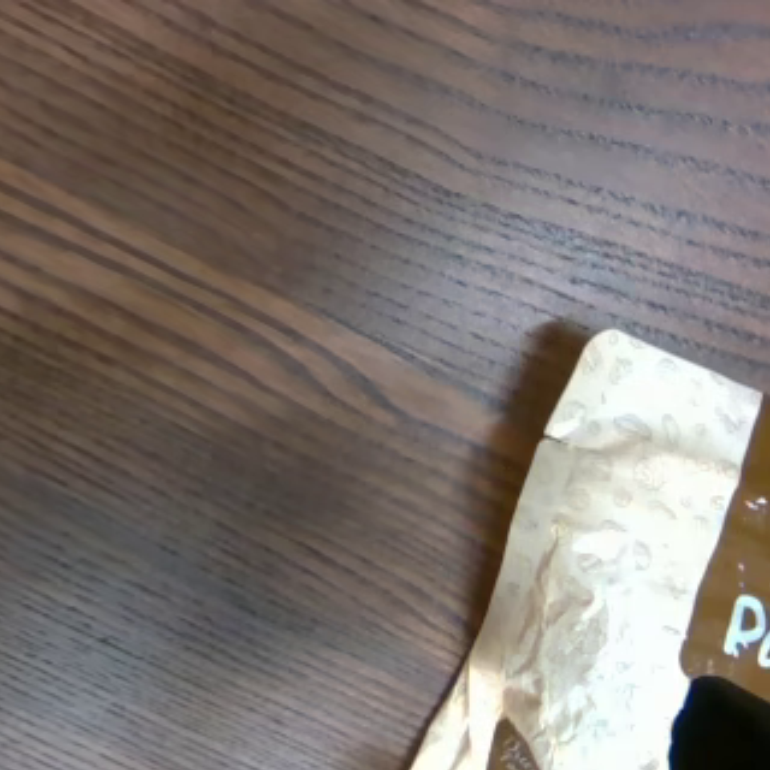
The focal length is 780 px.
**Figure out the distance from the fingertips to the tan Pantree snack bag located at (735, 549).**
Roughly 127 mm

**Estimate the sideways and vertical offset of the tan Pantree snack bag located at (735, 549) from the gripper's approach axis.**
100 mm to the right / 27 mm down

